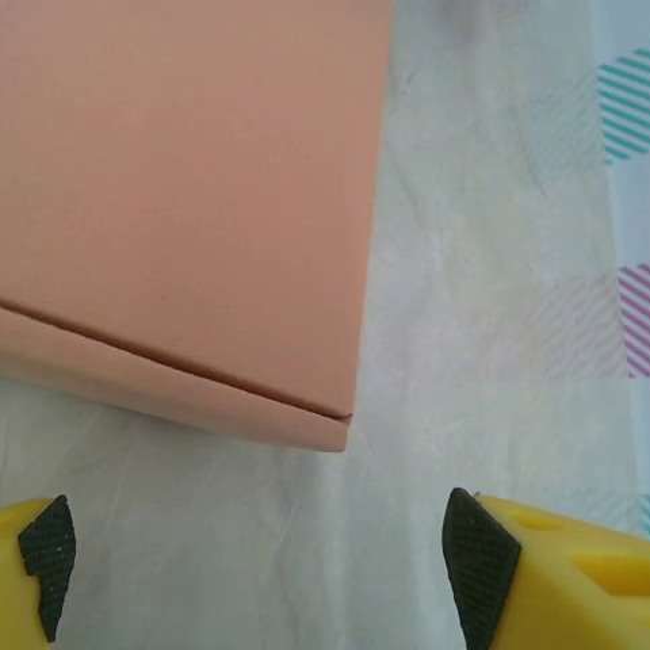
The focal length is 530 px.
Question: Compute the left/right, up/down and forward/back components of the move to the salmon-orange thin card paper box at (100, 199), in the hand frame.
A) left: 3 cm; down: 5 cm; forward: 3 cm B) left: 3 cm; up: 5 cm; forward: 3 cm C) right: 3 cm; down: 5 cm; forward: 3 cm D) right: 3 cm; up: 5 cm; forward: 3 cm
Answer: B

